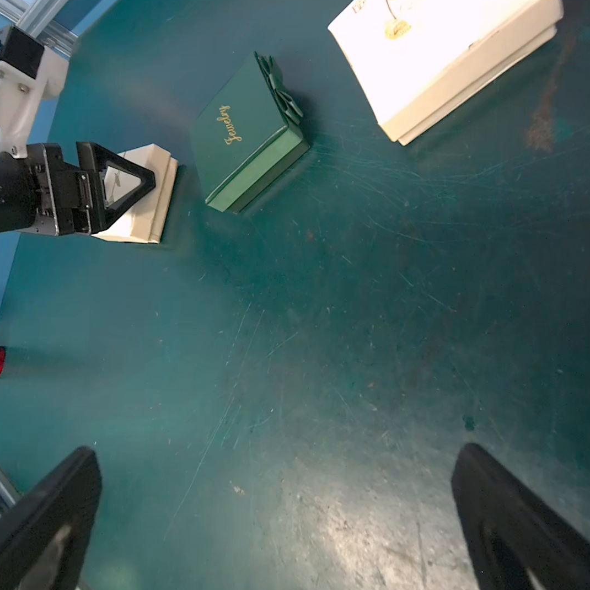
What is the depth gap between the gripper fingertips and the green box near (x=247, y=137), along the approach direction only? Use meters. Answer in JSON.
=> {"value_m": 0.218}
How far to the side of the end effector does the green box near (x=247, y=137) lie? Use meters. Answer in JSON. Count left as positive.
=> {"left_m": 0.021}
